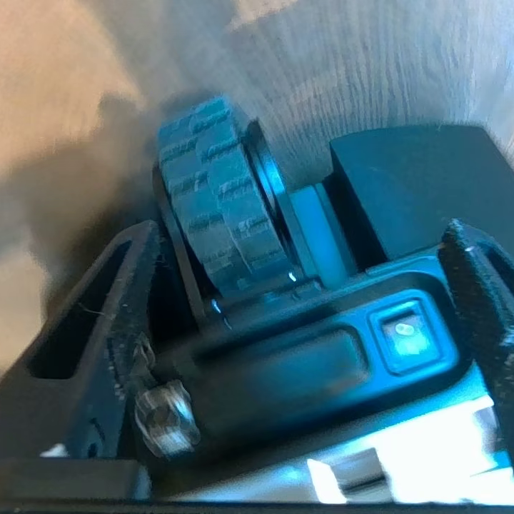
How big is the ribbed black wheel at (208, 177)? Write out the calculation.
Real size ≈ 11.3 cm
Edges: (184, 116), (251, 285)
Apparent size = √((251 - 184)² + (285 - 116)²) = 182 px
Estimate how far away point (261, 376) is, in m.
0.237
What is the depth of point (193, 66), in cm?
29.5
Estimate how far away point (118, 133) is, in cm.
33.3
